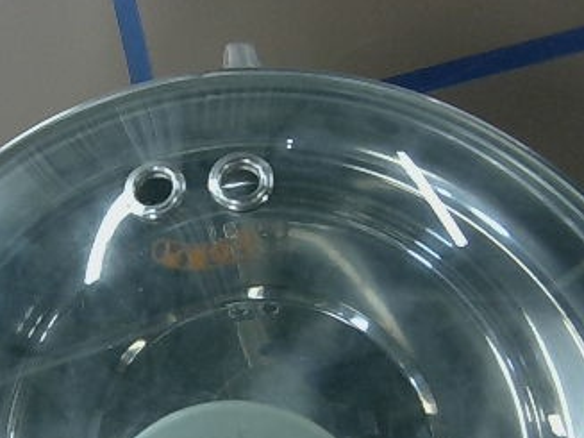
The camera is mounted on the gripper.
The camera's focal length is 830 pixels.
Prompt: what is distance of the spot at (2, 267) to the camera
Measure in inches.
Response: Around 8.9 inches.

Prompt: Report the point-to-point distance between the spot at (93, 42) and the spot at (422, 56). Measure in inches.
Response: Somewhere around 5.6 inches.

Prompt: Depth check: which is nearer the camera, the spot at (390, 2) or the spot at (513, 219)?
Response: The spot at (513, 219) sits closer.

